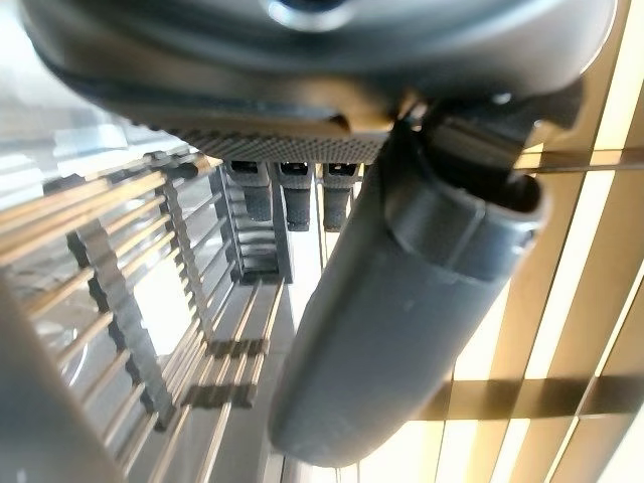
Relative to the camera, the surface at <168, 35> sits at a depth of 40 mm.
The surface at <425, 192> sits 45 mm from the camera.
The vector from the surface at <266, 111> to the surface at <425, 192> has a length of 30 mm.
The surface at <317, 382> appears at a camera distance of 59 mm.
Measured point to point, the surface at <317, 382> and the surface at <168, 35> are 59 mm apart.
The photo places the surface at <353, 382> at a depth of 58 mm.
The actual distance between the surface at <457, 121> and the surface at <407, 56> is close to 12 mm.
